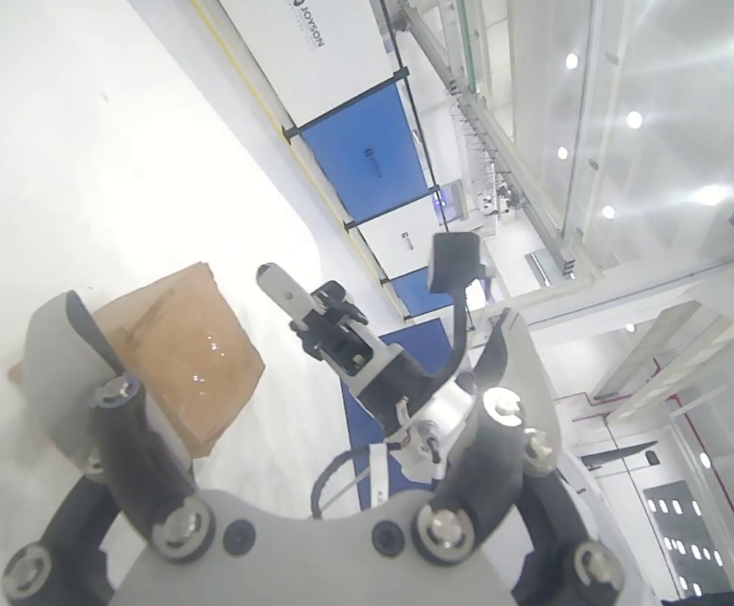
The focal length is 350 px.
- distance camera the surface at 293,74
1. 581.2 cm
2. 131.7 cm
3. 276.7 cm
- 3. 276.7 cm
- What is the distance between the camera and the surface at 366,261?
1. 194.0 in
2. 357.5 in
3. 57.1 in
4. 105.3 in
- 1. 194.0 in
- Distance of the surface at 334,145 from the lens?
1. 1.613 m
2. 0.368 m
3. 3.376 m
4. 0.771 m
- 3. 3.376 m
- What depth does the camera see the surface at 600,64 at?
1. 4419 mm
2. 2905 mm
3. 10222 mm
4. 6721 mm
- 1. 4419 mm
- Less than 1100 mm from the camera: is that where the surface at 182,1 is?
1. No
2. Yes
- 1. No
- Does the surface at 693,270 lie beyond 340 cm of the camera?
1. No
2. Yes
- 2. Yes
